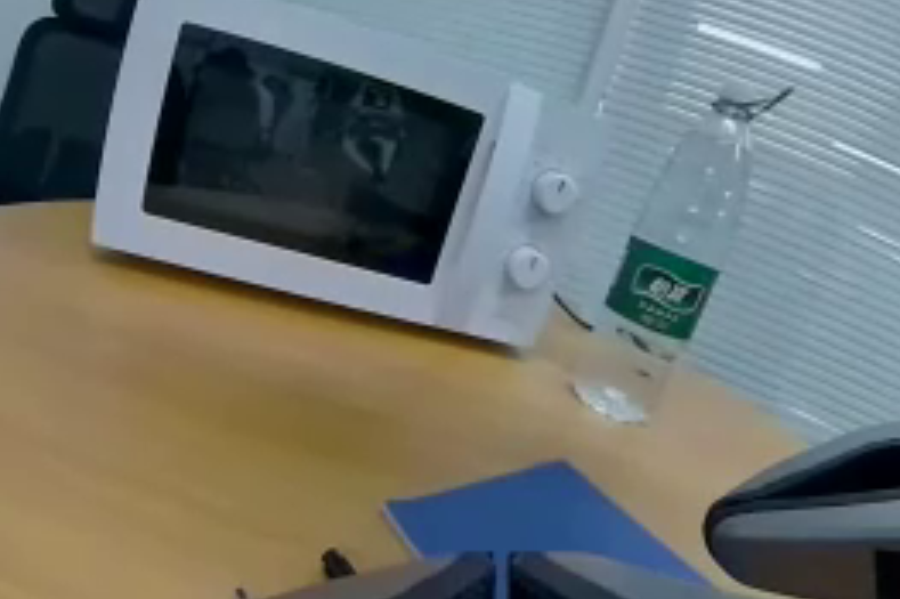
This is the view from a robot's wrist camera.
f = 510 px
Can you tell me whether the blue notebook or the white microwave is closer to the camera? The blue notebook
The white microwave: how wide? Around 9.2 in
